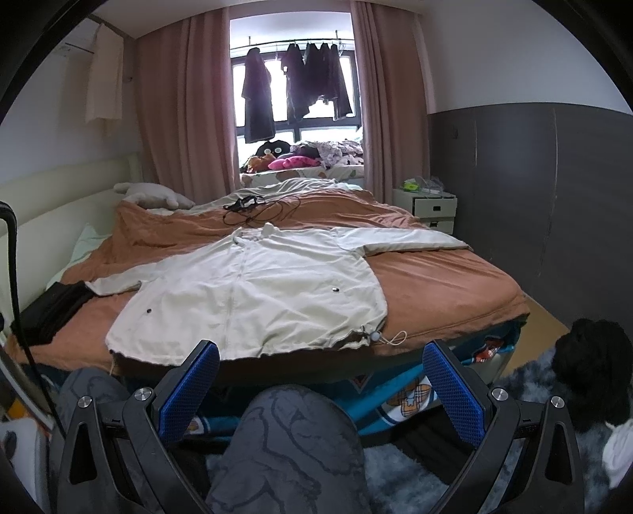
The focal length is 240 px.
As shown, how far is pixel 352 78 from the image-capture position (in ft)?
6.169

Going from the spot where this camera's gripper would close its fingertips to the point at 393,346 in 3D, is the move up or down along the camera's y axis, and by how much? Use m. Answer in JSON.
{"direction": "down", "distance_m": 0.091}

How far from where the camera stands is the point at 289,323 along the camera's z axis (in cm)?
43.3

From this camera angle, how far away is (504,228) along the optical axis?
49.46 inches

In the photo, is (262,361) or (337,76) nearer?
(262,361)

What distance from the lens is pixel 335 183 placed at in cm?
159.0

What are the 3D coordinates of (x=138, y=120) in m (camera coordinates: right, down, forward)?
(-1.612, -1.359, 1.400)

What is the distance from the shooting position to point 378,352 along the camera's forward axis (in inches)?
16.09

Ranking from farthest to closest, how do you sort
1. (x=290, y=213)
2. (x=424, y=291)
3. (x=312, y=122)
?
(x=312, y=122)
(x=290, y=213)
(x=424, y=291)

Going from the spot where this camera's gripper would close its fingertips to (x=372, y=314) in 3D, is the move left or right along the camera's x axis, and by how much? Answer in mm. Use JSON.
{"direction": "right", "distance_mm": 96}

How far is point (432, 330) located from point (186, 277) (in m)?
0.681

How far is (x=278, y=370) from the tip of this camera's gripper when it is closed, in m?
0.312

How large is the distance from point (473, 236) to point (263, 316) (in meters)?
1.761

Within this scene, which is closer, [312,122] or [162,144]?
[162,144]

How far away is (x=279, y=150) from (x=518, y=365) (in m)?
2.663

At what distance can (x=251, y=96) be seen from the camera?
71.54 inches

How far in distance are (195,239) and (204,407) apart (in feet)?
2.704

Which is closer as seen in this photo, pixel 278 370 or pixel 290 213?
pixel 278 370

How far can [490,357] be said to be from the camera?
51.0 cm

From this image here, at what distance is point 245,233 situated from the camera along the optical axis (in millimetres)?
1014

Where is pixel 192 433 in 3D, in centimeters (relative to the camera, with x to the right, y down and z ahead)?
(-32.0, 40.6, 45.9)

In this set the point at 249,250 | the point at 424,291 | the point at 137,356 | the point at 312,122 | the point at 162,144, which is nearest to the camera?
the point at 137,356

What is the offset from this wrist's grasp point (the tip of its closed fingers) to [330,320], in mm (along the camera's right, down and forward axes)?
(20, 50, 311)

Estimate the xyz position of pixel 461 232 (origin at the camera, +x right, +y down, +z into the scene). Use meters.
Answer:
(1.155, -0.330, 1.737)

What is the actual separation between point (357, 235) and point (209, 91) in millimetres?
1769

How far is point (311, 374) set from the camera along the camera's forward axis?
416 mm

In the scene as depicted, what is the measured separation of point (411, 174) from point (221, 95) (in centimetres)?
176.8
